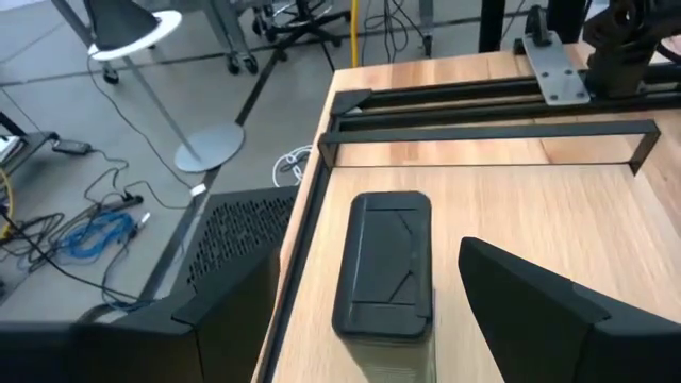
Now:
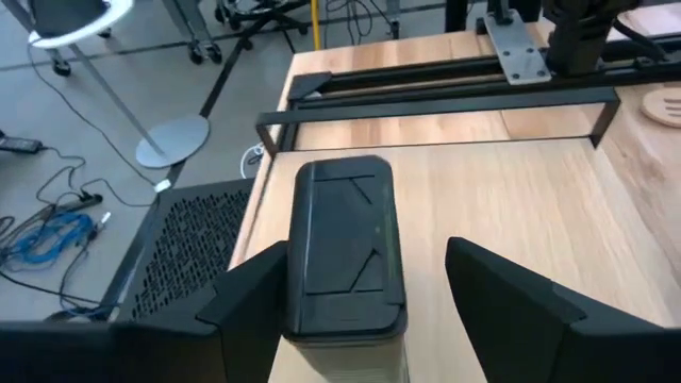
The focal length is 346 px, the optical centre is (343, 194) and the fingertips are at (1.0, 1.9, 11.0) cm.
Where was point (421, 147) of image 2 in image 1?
[460, 167]
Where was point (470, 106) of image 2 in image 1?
[509, 133]
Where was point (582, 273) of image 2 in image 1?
[620, 290]
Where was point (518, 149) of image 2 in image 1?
[557, 173]
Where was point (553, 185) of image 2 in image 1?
[593, 208]
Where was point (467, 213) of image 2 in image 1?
[507, 231]
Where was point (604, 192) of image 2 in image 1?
[644, 216]
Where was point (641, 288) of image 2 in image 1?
[679, 307]
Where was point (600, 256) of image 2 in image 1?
[638, 276]
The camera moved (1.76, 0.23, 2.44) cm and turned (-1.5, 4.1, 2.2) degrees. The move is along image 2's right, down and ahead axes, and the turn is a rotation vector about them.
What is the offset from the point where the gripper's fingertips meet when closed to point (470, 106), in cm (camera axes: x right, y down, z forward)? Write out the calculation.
Same point in image 1: (509, 133)
Lens distortion: small
Corrected for the turn = (509, 133) rotated by (1.5, -4.1, -2.2) degrees = (478, 120)
Disparity in y = 120 - 106 = 14 px
Pixels from centre = 120 - 194 = -74 px
Depth = (focal length · move down - pixels from centre · move ahead) / disparity = (346 · 0.23 - (-74) · 2.44) / 14 = (79.58 - (-180.56)) / 14 = 260.14 / 14 = 18.6 cm
Right of the camera = (x - centre x) · depth / focal length = (470 - 343) · 18.6 / 346 = 6.8 cm
Down from the camera = (y - centre y) · depth / focal length = (106 - 194) · 18.6 / 346 = -4.7 cm
From the fingertips = (right, down, depth) - fingertips = (6.8, -4.7, 18.6) - (1.0, 1.9, 11.0) = (5.8, -6.6, 7.6) cm
Between the fingers? no
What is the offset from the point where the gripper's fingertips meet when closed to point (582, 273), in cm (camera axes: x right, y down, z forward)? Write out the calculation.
Same point in image 1: (620, 290)
Lens distortion: small
Corrected for the turn = (620, 290) rotated by (1.5, -4.1, -2.2) degrees = (583, 266)
Disparity in y = 266 - 273 = -7 px, too small to triangulate
Depth ≈ 15.3 cm
Right of the camera = (x - centre x) · depth / focal length = (582 - 343) · 15.3 / 346 = 10.6 cm
Down from the camera = (y - centre y) · depth / focal length = (273 - 194) · 15.3 / 346 = 3.5 cm
From the fingertips = (right, down, depth) - fingertips = (10.6, 3.5, 15.3) - (1.0, 1.9, 11.0) = (9.6, 1.6, 4.3) cm
Between the fingers? no
